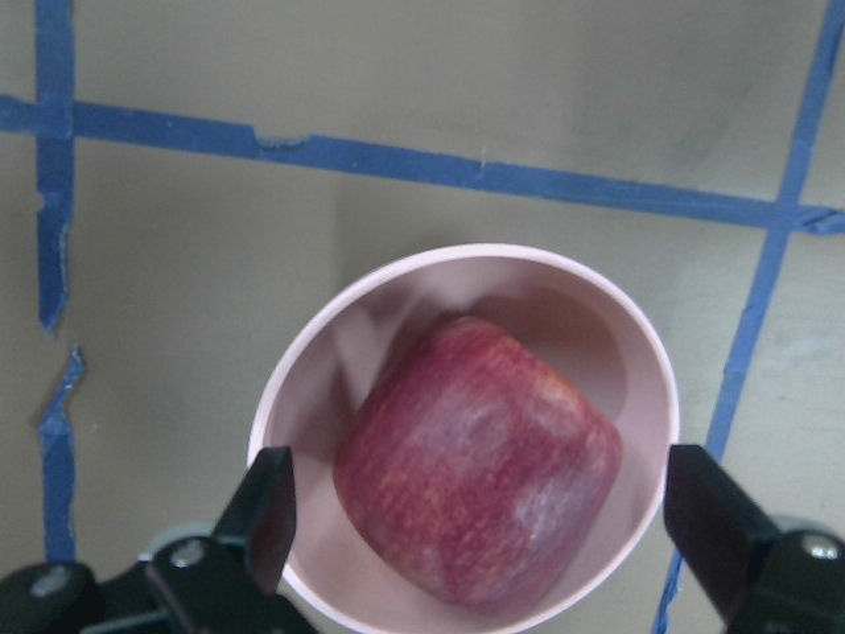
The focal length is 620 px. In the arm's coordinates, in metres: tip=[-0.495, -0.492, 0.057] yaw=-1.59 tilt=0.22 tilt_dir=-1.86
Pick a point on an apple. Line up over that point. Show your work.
Apple: at (477, 465)
Spot straight below the gripper: (475, 461)
Offset right in the picture ≈ 0.001 m
Offset up in the picture ≈ -0.001 m
Picture right, in the arm's axes = (cos(yaw), sin(yaw)) = (cos(-1.59), sin(-1.59)) = (-0.019, -1.000)
Picture up, in the arm's axes = (-sin(yaw), cos(yaw)) = (1.000, -0.019)
Move = offset right * picture right + offset up * picture up = 0.001 * (-0.019, -1.000) + (-0.001) * (1.000, -0.019) = (-0.001, -0.001) m
New position = tip + move = (-0.495, -0.492) + (-0.001, -0.001) = (-0.496, -0.493) m
Length of the move = sqrt((-0.001)^2 + (-0.001)^2) = 0.001 m
Lined up already (within 0.02 m)? 0.001 < 0.02, so yes
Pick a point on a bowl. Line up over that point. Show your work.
Bowl: at (552, 303)
Spot straight below the gripper: (475, 461)
Offset right in the picture ≈ 0.033 m
Offset up in the picture ≈ 0.033 m
Picture right, in the arm's axes = (cos(yaw), sin(yaw)) = (cos(-1.59), sin(-1.59)) = (-0.019, -1.000)
Picture up, in the arm's axes = (-sin(yaw), cos(yaw)) = (1.000, -0.019)
Move = offset right * picture right + offset up * picture up = 0.033 * (-0.019, -1.000) + 0.033 * (1.000, -0.019) = (0.032, -0.034) m
New position = tip + move = (-0.495, -0.492) + (0.032, -0.034) = (-0.463, -0.526) m
Length of the move = sqrt(0.032^2 + (-0.034)^2) = 0.047 m
Lined up already (within 0.02 m)? 0.047 >= 0.02, so no
